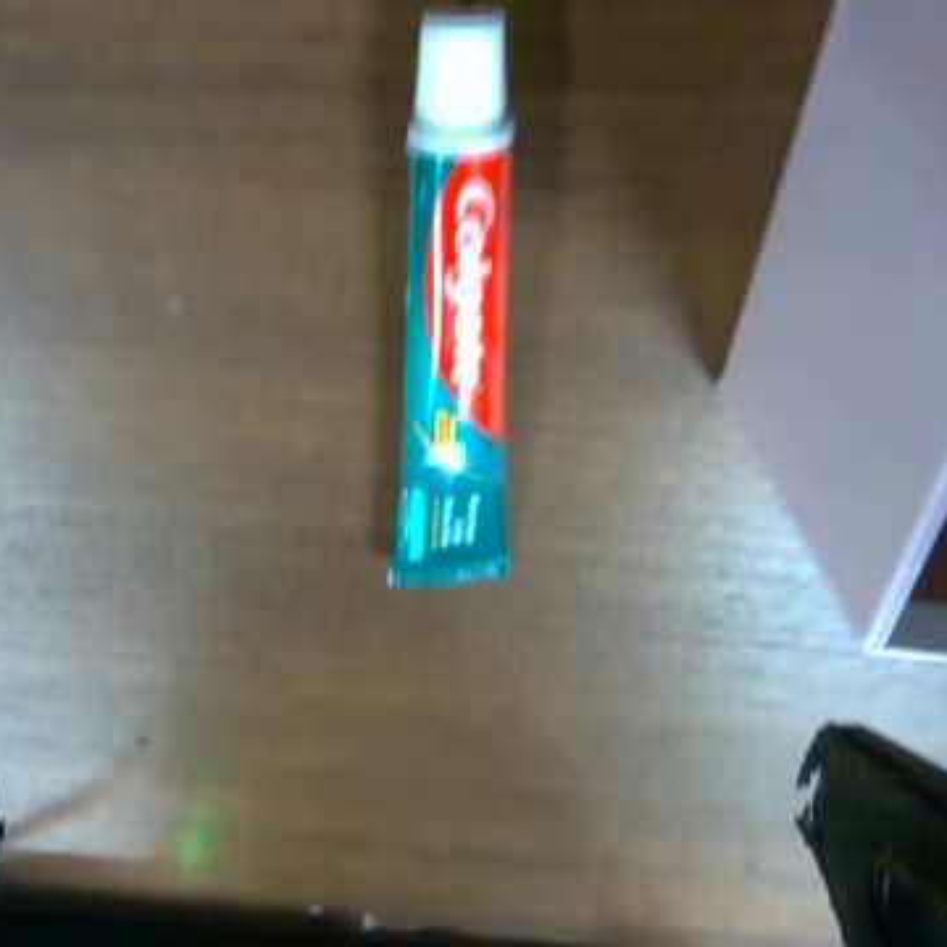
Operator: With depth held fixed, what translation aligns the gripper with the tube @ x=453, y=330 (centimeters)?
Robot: right: 1.0 cm, then up: 1.7 cm
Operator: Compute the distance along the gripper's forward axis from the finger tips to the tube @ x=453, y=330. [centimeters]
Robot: 11.6 cm
